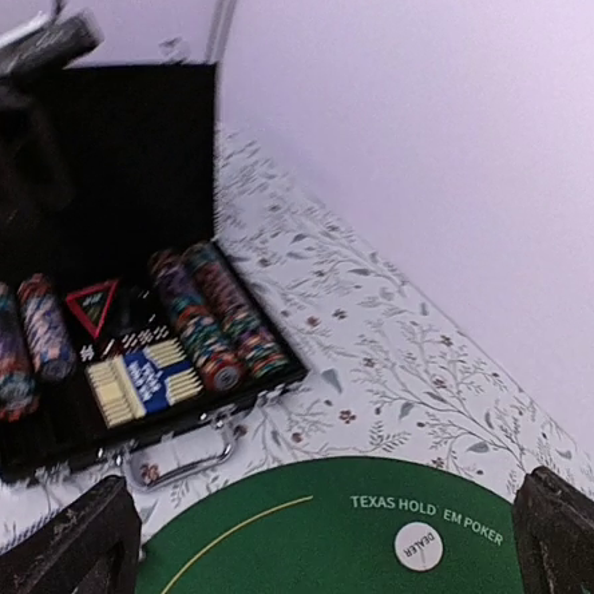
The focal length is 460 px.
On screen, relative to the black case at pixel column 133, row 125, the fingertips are lower.
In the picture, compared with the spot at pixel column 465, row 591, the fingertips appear higher.
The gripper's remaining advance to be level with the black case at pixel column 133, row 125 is 37.8 cm.
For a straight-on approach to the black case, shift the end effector 18.8 cm left and 4.2 cm up.
